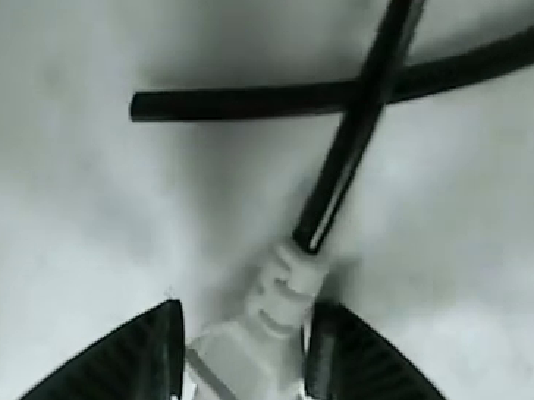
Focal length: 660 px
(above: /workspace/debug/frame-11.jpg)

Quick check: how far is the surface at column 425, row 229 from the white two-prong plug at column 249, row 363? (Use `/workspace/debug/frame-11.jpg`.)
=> 4.0cm
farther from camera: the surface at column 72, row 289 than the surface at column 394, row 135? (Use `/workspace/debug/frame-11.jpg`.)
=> yes
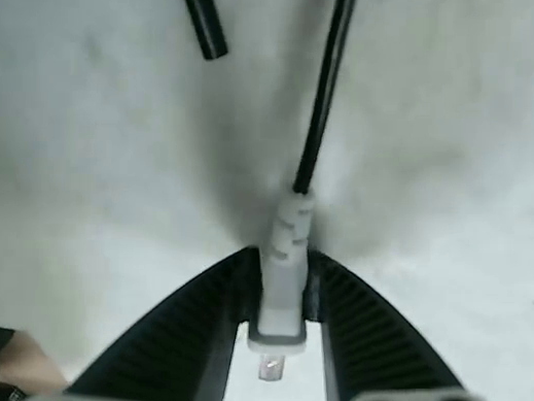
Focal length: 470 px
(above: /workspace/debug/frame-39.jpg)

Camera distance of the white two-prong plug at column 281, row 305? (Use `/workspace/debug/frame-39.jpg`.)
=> 11.8cm
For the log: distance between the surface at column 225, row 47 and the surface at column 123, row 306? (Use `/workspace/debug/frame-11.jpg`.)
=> 6.5cm
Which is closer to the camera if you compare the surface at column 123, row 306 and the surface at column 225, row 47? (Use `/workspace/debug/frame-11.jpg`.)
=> the surface at column 225, row 47
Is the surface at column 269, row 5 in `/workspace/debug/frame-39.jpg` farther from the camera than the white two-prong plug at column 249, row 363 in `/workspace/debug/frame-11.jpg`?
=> no
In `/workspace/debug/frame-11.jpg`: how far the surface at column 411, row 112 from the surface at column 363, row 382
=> 4.3cm
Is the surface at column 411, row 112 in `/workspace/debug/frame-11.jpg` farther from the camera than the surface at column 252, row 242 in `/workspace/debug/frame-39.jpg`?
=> no
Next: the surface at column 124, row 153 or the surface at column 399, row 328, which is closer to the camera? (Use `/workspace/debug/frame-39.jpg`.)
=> the surface at column 399, row 328
